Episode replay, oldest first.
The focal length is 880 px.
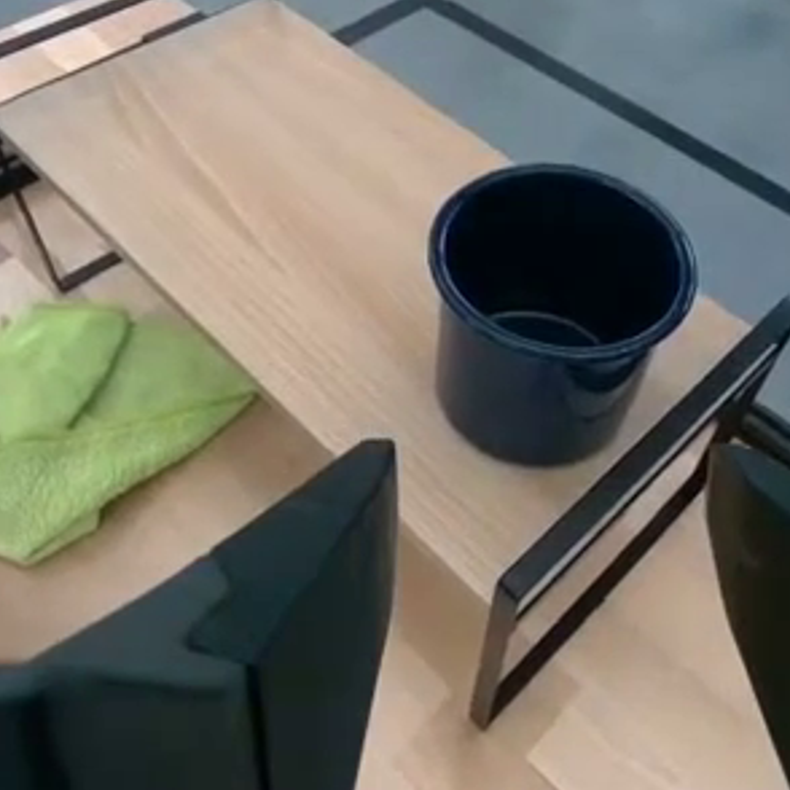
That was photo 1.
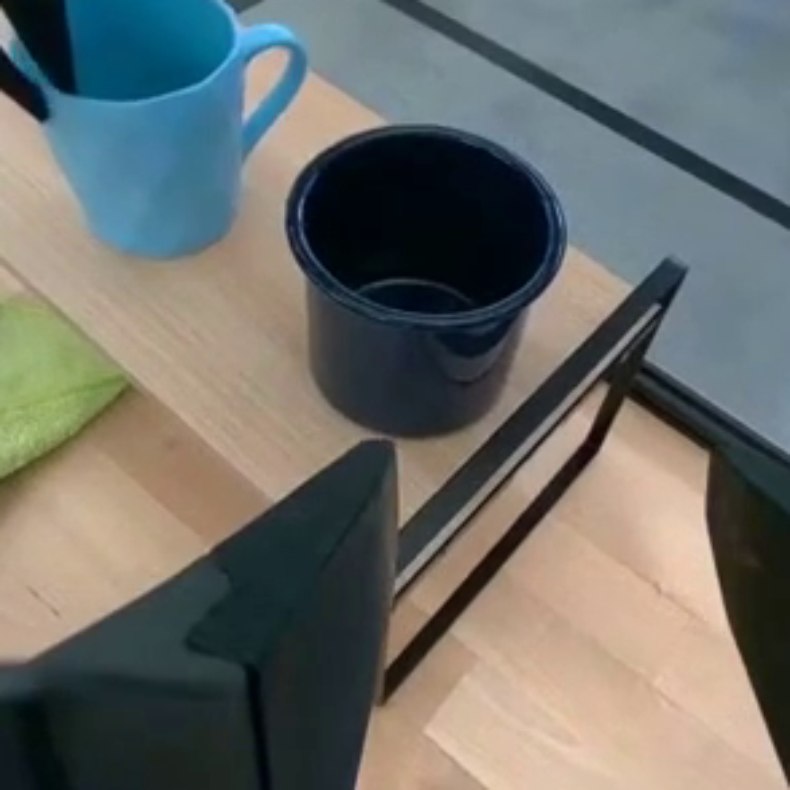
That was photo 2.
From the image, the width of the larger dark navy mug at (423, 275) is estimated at 9.4 cm.
